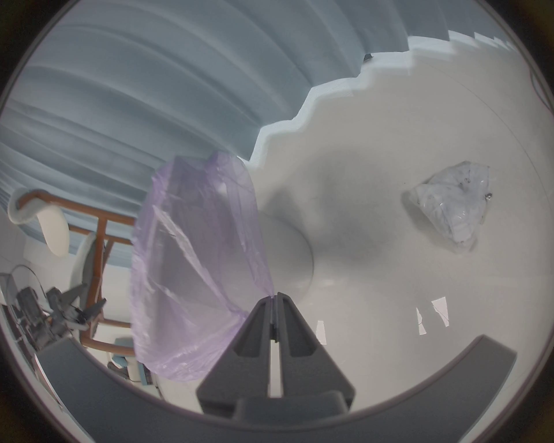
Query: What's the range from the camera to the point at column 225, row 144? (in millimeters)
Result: About 397 mm.
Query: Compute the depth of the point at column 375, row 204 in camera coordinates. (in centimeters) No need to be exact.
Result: The point at column 375, row 204 sits about 21 cm away.
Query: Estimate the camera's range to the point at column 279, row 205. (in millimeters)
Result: It's about 344 mm away.
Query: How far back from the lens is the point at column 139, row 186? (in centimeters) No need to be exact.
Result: About 49 cm from the camera.
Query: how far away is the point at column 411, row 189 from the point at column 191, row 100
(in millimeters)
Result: It's about 505 mm.
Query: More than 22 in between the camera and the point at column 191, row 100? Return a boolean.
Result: false
